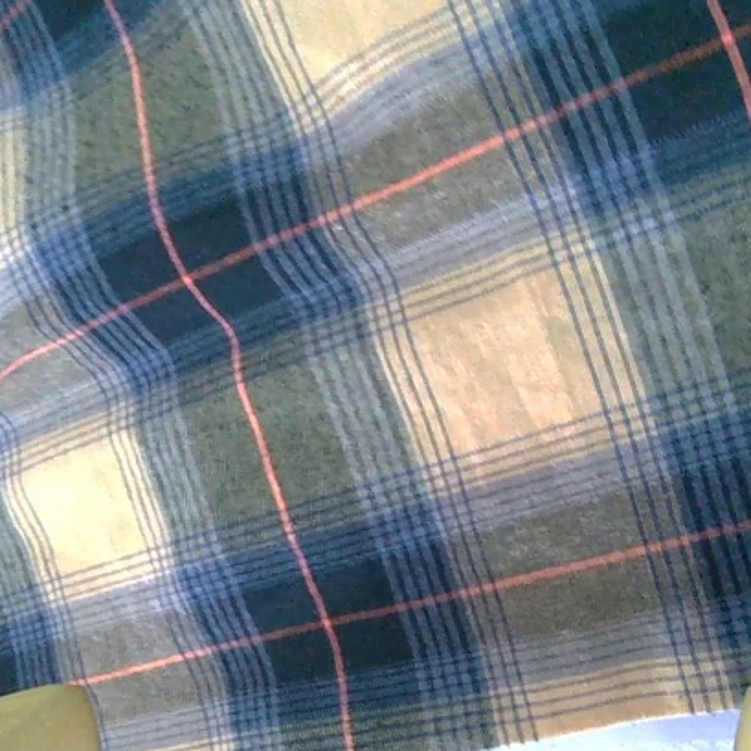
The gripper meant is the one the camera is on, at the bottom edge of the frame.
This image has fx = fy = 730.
**Looking at this photo, what's the depth of the plaid cloth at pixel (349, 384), in cm?**
19 cm

**The gripper must shift which way to line up with the plaid cloth, left or right?**
left

